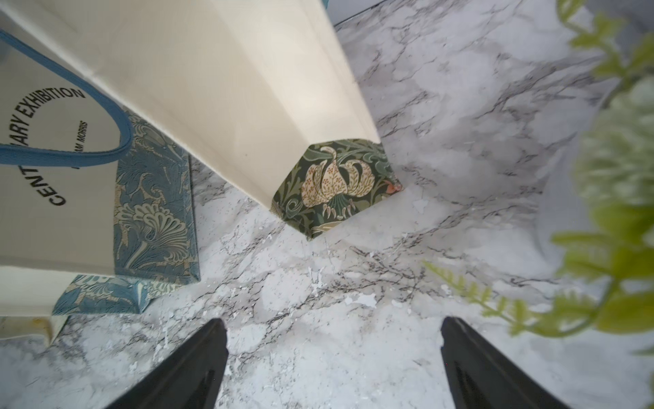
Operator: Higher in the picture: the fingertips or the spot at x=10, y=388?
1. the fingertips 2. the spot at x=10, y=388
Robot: 1. the fingertips
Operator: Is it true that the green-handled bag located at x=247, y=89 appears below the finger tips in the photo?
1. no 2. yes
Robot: 1. no
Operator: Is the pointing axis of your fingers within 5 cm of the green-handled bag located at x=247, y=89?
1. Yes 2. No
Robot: 2. No
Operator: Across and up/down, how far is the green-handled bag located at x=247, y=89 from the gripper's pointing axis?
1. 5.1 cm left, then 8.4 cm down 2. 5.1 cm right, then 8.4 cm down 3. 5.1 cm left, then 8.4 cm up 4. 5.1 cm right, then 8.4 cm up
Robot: 3. 5.1 cm left, then 8.4 cm up
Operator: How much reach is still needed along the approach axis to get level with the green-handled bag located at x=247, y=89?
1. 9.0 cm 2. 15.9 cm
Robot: 1. 9.0 cm
